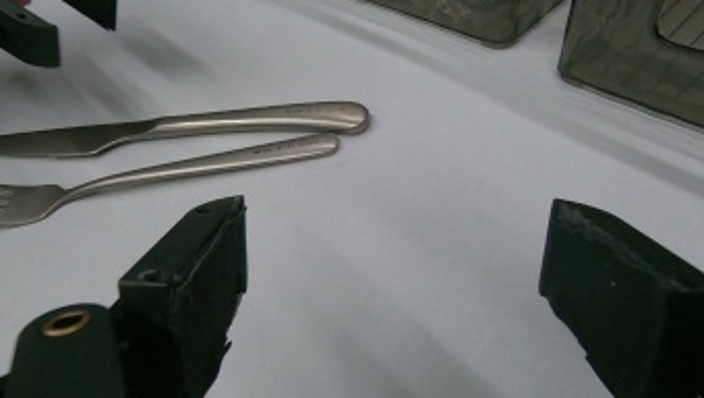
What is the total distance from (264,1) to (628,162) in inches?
9.64

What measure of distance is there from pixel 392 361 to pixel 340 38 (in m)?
0.187

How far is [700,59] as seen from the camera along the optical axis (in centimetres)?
15.9

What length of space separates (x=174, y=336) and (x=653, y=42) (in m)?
0.189

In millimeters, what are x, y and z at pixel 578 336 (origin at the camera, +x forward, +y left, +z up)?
(88, -44, -27)

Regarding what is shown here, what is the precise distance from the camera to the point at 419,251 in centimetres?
16.1

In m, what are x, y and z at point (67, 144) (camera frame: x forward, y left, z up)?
(0.230, 0.147, 0.028)

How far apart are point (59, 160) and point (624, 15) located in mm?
265

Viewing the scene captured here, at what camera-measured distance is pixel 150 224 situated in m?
0.190

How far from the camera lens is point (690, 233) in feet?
0.485

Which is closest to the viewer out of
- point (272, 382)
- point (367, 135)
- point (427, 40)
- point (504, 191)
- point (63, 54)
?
point (272, 382)

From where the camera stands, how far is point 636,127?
18.1 cm

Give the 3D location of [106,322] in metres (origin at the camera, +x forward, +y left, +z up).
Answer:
(0.063, 0.034, -0.017)

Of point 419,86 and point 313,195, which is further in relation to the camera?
point 419,86

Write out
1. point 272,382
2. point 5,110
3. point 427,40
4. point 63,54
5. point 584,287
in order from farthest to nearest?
point 63,54 > point 5,110 > point 427,40 > point 272,382 > point 584,287

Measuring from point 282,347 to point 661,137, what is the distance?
16.3 centimetres

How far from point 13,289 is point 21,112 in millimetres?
135

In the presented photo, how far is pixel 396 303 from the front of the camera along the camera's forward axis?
150 millimetres

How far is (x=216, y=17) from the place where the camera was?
0.301m

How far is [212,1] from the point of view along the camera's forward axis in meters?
0.317

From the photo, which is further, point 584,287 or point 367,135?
point 367,135

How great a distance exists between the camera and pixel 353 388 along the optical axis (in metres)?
0.135
